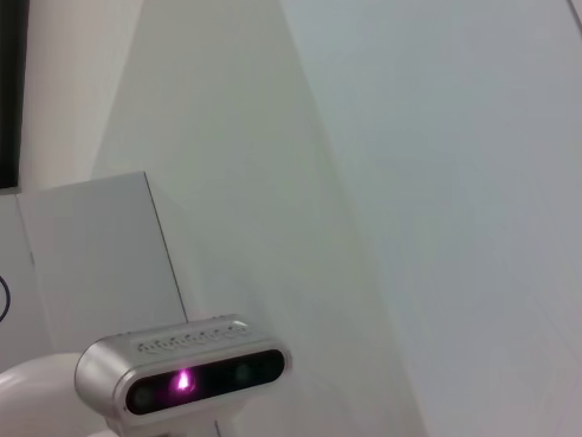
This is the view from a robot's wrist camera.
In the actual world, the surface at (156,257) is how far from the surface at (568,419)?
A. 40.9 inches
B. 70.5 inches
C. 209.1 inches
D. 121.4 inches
A
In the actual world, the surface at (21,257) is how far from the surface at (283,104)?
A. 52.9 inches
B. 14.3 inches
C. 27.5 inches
C
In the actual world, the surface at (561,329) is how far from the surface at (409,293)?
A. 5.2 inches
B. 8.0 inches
B
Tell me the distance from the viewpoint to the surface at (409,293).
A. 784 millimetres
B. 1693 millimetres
A
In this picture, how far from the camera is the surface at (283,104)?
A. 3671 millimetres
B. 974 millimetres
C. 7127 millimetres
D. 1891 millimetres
B
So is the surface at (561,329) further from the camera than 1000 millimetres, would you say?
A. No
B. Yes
A
